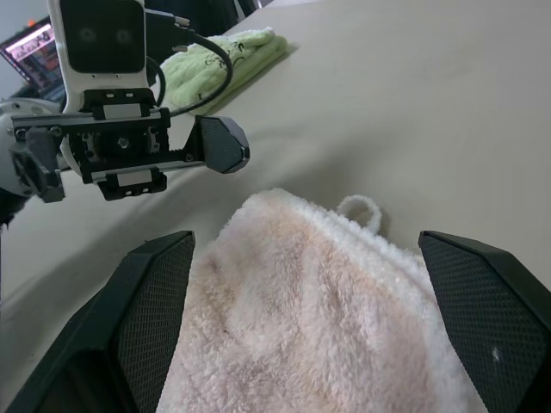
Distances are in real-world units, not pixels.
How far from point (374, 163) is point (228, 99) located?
0.26 m

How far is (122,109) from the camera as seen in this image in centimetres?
19.7

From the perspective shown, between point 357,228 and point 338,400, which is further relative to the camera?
point 357,228

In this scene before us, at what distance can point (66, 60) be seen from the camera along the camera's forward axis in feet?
0.61

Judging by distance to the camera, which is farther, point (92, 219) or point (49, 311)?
point (92, 219)

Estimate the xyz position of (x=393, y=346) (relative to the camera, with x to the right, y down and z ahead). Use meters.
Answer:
(0.049, 0.056, 0.135)

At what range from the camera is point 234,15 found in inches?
31.43

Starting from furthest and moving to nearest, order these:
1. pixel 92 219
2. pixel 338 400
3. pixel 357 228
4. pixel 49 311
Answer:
pixel 92 219
pixel 49 311
pixel 357 228
pixel 338 400

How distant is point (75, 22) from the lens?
0.573ft

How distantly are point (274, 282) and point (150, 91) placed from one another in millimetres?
137

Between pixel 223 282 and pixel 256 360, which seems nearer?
pixel 256 360

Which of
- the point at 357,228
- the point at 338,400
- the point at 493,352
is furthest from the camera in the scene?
the point at 357,228

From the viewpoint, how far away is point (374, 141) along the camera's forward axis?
254 millimetres

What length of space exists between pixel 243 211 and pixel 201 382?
105 millimetres

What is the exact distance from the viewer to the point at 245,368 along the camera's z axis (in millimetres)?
152

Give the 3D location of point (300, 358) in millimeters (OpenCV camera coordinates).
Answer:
(12, 66, 148)

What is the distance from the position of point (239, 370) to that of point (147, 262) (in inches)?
4.03

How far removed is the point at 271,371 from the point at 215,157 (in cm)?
11.8

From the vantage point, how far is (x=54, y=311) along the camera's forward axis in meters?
0.27

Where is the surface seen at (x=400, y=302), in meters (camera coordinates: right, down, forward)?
(0.054, 0.040, 0.142)

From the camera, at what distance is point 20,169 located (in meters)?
0.18

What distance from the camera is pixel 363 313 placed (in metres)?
0.15

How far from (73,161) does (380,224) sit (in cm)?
18.3
